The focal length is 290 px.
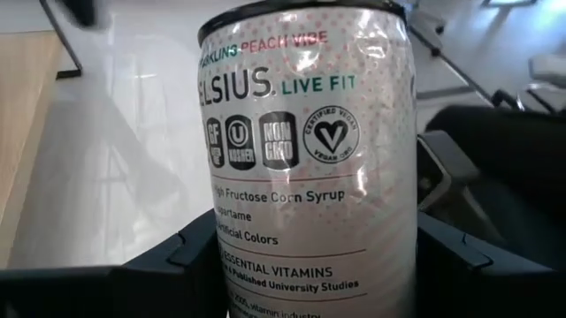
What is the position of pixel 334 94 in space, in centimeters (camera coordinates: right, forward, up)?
(1.0, 5.9, 1.4)

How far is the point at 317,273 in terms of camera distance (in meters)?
0.063

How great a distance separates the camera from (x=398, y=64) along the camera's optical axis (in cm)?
6.4

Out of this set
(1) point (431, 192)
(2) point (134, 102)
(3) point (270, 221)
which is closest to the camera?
(3) point (270, 221)

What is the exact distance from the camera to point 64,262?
199 mm

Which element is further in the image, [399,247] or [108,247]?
[108,247]

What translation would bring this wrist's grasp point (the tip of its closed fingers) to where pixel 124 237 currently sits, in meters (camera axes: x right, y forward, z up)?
(-0.137, 0.113, -0.040)

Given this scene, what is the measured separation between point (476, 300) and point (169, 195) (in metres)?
0.241

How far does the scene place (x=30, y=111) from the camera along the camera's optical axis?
8.31 inches

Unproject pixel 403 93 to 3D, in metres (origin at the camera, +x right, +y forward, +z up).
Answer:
(0.027, 0.065, 0.016)

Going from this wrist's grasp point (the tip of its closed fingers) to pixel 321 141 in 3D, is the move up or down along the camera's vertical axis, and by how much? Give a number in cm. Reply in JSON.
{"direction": "up", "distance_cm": 2.3}

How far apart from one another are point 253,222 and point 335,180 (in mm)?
21

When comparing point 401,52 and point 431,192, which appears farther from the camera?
point 431,192

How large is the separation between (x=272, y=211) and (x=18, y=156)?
0.216 m

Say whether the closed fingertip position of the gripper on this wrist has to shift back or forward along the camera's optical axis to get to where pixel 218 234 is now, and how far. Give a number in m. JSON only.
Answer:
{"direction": "back", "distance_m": 0.036}

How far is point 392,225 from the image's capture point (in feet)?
0.215

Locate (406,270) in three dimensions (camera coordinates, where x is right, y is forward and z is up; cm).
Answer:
(2.9, 7.0, -2.7)

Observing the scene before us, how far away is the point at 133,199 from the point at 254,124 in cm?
22.7

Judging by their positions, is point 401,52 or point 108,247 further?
point 108,247

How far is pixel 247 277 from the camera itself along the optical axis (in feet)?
0.224

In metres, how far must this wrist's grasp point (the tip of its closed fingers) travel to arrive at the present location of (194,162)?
0.200

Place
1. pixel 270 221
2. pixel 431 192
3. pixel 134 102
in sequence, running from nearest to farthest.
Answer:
1. pixel 270 221
2. pixel 431 192
3. pixel 134 102

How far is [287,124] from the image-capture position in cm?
6.0

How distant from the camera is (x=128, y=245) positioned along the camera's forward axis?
219 millimetres

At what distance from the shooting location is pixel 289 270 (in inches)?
2.51

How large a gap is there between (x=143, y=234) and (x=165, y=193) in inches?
1.66
